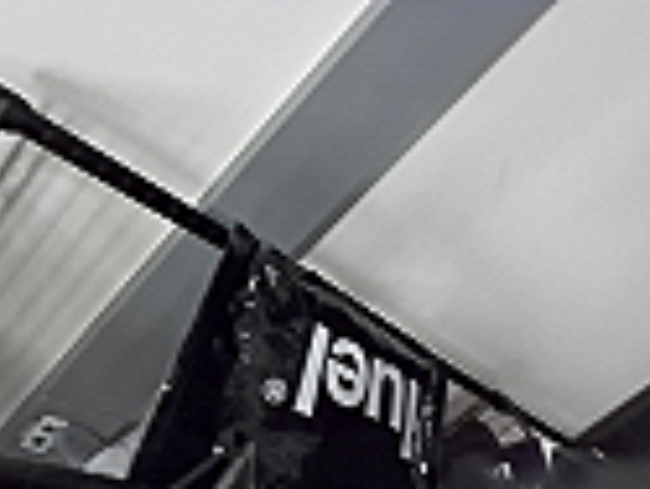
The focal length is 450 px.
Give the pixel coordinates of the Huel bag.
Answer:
(351, 392)

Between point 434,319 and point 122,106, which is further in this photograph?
point 434,319

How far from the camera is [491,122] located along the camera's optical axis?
498mm

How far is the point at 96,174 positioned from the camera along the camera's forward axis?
0.386 meters

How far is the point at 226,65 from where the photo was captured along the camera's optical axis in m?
0.419

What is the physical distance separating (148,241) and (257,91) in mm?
204

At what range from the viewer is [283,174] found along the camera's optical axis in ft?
1.484

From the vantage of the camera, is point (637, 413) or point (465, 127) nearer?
point (465, 127)

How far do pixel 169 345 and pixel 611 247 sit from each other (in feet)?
2.097

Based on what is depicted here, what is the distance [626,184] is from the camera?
0.609m

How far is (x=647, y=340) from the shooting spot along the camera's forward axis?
0.830m

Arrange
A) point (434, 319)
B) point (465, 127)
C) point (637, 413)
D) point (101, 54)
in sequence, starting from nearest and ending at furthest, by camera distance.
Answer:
1. point (101, 54)
2. point (465, 127)
3. point (434, 319)
4. point (637, 413)

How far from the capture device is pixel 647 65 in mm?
511

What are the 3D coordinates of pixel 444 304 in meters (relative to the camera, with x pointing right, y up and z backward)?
(0.169, -0.084, -0.637)

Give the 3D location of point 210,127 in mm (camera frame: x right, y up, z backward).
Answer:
(-112, 115, -448)

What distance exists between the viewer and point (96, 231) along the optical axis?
49.1cm

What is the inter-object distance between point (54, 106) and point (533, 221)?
563 millimetres

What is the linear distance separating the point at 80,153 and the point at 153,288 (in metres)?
0.178
